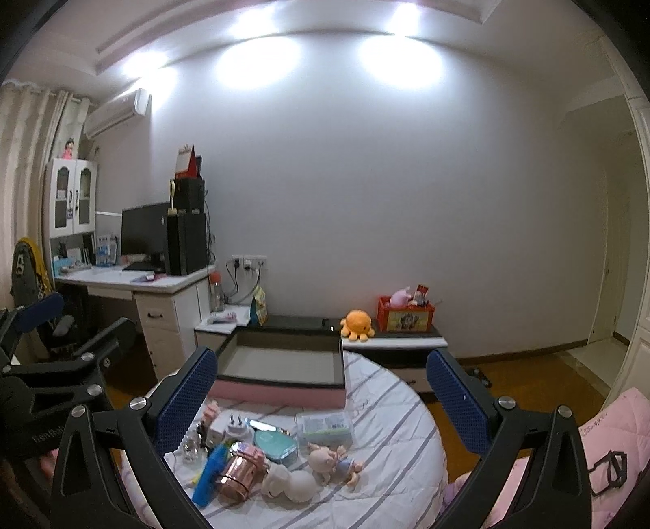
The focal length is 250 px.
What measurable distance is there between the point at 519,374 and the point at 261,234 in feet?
7.214

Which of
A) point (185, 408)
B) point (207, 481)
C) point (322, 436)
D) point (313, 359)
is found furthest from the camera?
point (313, 359)

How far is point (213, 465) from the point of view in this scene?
0.242 metres

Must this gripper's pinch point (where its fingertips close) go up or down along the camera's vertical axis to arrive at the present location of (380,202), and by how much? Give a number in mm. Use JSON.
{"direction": "up", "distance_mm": 497}

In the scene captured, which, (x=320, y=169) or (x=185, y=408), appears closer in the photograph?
(x=185, y=408)

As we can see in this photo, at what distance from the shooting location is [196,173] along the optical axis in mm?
1295

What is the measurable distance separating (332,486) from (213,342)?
1221mm

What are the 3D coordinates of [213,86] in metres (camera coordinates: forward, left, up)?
(1.317, 0.783, 1.415)

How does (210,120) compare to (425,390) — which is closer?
(425,390)

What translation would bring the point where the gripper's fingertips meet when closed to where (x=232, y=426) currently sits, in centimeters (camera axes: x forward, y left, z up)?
(17.1, 12.7, -17.6)

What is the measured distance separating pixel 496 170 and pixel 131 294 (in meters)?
2.463

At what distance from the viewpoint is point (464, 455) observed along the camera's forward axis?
84.3 cm

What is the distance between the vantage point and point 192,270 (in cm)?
136.0

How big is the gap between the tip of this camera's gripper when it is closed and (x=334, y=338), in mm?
509

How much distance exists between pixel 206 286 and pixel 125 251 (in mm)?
792

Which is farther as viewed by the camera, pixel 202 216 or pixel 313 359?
pixel 202 216

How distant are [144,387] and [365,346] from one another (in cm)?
146.5

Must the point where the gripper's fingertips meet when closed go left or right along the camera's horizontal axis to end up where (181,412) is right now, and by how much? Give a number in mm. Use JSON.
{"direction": "left", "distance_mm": 52}

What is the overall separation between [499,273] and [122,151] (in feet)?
10.494

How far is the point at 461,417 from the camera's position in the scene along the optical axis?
0.239 feet

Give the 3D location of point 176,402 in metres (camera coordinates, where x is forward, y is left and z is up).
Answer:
(0.071, 0.051, -0.044)

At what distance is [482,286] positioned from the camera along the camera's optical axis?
1.512 m

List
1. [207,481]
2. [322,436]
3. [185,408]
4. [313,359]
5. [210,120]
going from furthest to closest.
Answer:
[210,120]
[313,359]
[322,436]
[207,481]
[185,408]

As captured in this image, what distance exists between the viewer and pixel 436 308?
5.145 ft

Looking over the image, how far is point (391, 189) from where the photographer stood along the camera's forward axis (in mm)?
1424

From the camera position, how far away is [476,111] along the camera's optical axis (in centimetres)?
123.2

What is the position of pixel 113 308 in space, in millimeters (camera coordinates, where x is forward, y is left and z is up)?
(1828, 2021, -293)
